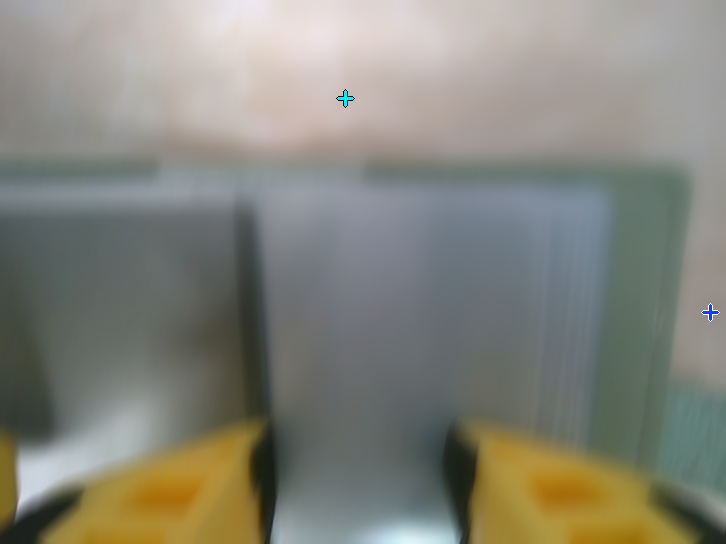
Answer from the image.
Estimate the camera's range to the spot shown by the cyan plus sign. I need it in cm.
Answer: 8.8 centimetres
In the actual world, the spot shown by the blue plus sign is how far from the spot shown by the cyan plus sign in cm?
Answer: 8.2 centimetres
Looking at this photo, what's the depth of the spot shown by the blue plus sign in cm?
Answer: 8.5 centimetres
